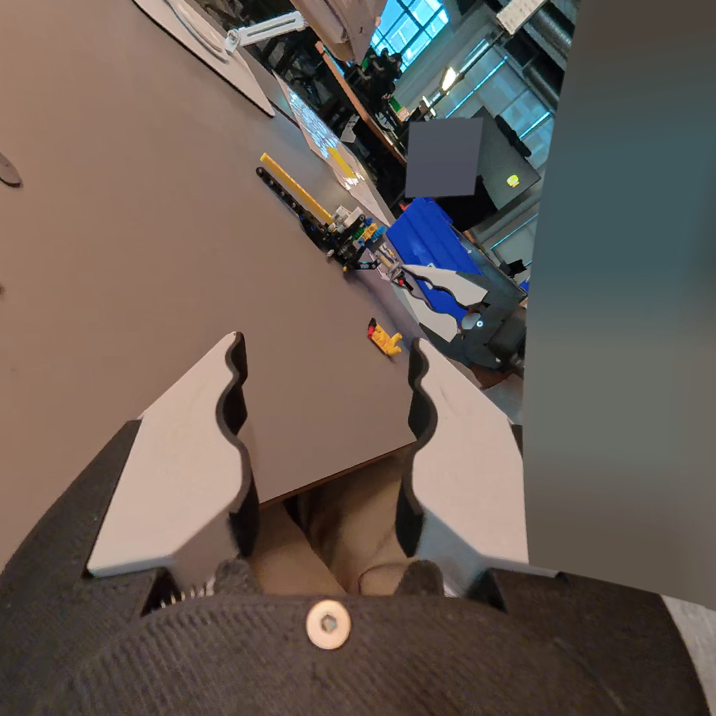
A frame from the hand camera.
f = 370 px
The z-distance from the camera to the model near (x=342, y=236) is 41.2 cm.
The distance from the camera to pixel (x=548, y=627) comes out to 5.4 cm.
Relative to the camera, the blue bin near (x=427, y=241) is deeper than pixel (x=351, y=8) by 20.2 cm.
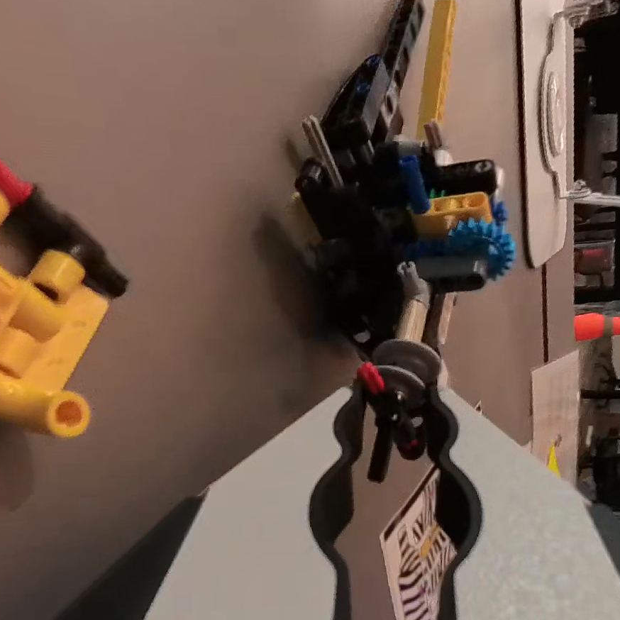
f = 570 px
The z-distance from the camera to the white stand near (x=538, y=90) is 45.9 cm.
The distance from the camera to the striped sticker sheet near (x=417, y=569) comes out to 25.9 cm.
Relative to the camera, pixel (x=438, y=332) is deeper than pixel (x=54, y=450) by 5.1 cm.
